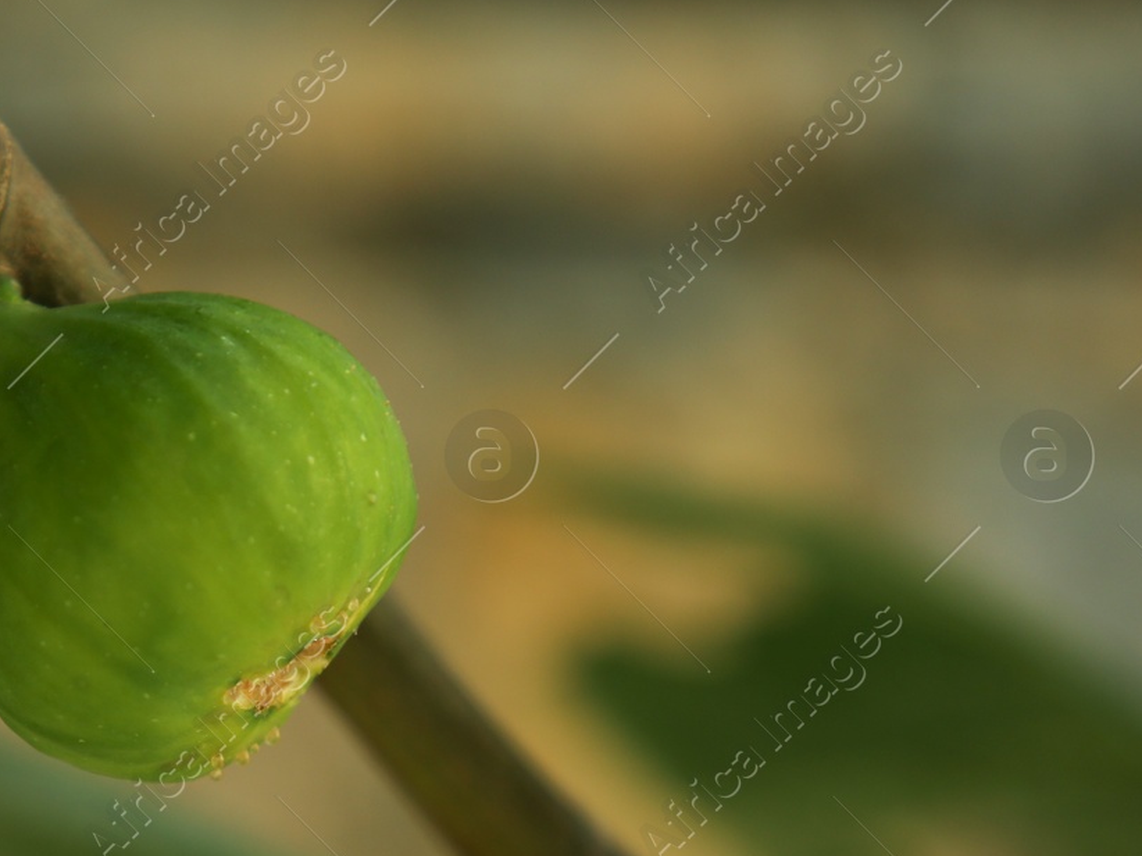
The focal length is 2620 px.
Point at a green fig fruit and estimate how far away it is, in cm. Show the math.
Pixel: (164, 523)
Endpoints: (70, 763), (247, 305)
Size in the image = √((247 − 70)² + (763 − 305)²) = 491 px
Physical size ≈ 3.5 cm
Distance from the camera = focal length × physical size ÷ size in the image = 2620 × 3.5 ÷ 491 = 18.7 cm
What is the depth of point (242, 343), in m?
0.19
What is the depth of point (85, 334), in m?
0.19
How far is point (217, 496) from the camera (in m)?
0.18
